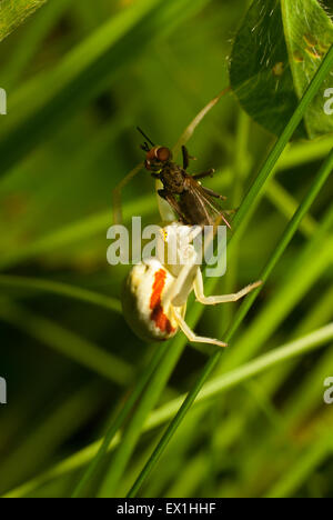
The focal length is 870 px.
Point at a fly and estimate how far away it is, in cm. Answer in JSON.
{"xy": [183, 187], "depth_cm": 7.1}
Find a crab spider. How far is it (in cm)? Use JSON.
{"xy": [170, 290], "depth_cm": 7.0}
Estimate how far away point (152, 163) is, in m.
0.070
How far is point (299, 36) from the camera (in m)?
0.063
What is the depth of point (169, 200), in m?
0.072
